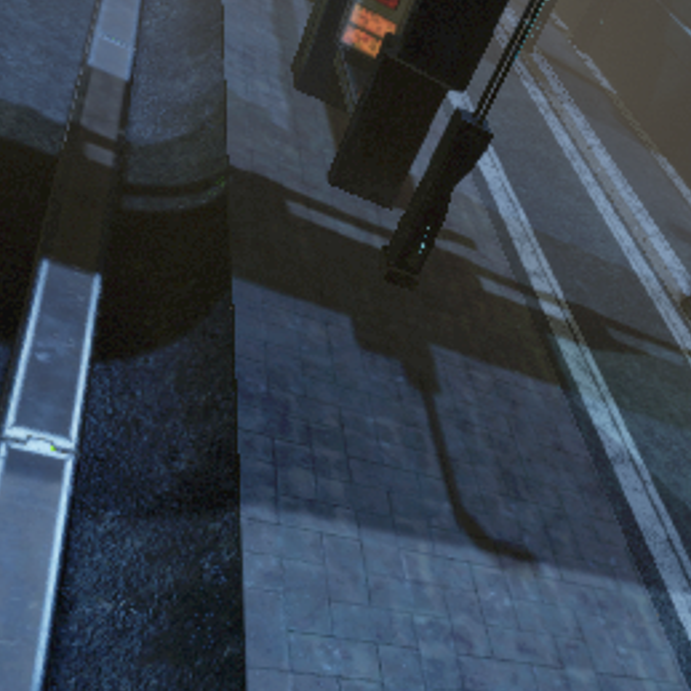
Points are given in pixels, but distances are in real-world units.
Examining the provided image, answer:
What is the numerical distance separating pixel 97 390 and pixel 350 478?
3118 mm

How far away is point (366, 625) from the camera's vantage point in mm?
7493

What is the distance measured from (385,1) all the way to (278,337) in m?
8.69

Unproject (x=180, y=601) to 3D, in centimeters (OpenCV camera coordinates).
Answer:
(-146, 233, 773)

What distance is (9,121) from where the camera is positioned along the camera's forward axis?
1443 cm

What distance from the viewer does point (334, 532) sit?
27.4 ft

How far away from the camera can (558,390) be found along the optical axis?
1272 cm

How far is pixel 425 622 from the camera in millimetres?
7781

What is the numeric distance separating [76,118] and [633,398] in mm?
9095

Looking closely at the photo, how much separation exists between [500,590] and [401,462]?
192cm

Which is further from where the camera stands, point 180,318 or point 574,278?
point 574,278

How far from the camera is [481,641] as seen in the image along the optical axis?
25.7ft

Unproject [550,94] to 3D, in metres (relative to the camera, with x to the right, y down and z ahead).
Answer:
(6.46, -7.36, 27.67)

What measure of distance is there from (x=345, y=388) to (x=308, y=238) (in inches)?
131

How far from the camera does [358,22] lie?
56.2ft

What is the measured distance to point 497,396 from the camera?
11809 millimetres

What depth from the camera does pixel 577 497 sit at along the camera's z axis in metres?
10.6

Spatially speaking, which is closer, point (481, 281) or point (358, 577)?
point (358, 577)

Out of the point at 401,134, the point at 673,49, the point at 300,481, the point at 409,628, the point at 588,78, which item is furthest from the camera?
the point at 588,78

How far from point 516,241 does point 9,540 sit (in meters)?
11.7

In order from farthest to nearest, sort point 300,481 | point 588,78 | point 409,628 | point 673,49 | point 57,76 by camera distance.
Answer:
point 588,78 → point 673,49 → point 57,76 → point 300,481 → point 409,628

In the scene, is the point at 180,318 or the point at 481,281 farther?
the point at 481,281

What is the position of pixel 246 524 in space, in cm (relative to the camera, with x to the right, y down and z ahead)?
(-88, 168, 799)
